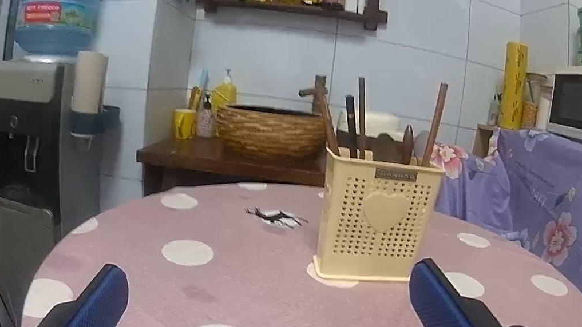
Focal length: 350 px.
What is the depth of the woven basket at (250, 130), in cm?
103.5
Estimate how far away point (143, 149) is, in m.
1.037
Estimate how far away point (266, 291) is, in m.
0.379
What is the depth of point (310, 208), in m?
0.676
